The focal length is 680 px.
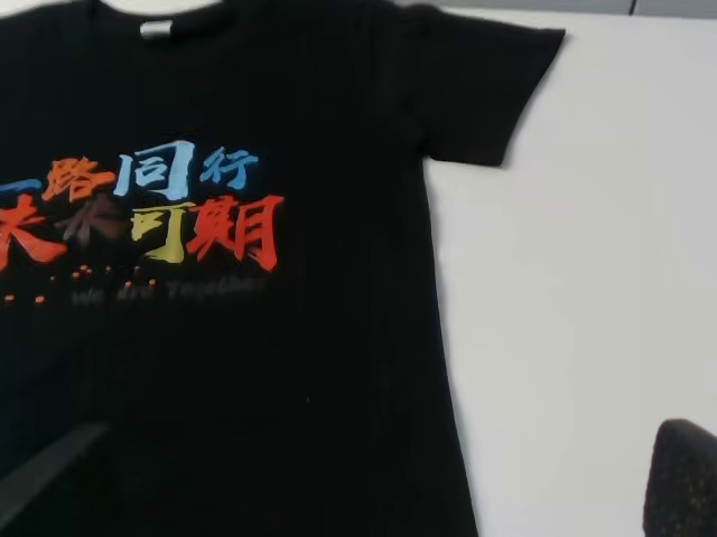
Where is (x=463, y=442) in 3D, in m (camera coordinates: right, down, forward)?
(0.058, 0.097, 0.385)

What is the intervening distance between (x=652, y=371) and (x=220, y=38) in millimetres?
443

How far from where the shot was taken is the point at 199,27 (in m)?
0.610

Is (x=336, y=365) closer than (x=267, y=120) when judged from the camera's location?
Yes

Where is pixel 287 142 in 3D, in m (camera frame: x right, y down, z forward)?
(-0.056, -0.099, 0.526)

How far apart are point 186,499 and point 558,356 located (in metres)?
0.229

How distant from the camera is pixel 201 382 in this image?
0.410 meters

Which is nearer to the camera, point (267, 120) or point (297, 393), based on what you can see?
point (297, 393)

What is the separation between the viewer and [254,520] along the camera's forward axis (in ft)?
1.190

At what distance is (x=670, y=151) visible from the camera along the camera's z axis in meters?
0.505

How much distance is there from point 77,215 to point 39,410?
0.483 ft

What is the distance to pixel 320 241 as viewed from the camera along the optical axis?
46.8cm

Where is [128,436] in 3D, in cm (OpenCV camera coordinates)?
(-13.3, 9.5, 39.4)

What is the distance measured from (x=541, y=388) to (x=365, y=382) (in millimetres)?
103

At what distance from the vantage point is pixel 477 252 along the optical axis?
0.459m

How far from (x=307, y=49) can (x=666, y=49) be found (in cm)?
30.0

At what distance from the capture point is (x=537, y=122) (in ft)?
1.734

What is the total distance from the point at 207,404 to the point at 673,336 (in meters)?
0.282

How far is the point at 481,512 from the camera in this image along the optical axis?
0.364m

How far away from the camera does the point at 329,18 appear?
61.2 cm
